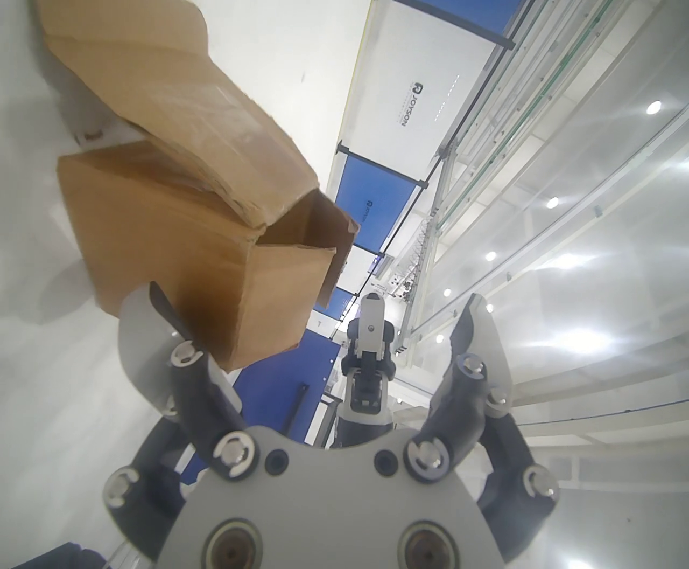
Would you say the point at [377, 304] or the point at [543, 214] is farther from the camera?
Answer:
the point at [543, 214]
closer one? the point at [414, 113] / the point at [260, 30]
Answer:
the point at [260, 30]
Quick one: depth of the point at [390, 182]?
Answer:
~10.9 feet
dist the point at [414, 113] to the point at [343, 291]?
Answer:
~11.4 feet
Is the camera closer to the point at [343, 291] than to the point at [356, 164]?
Answer:
no
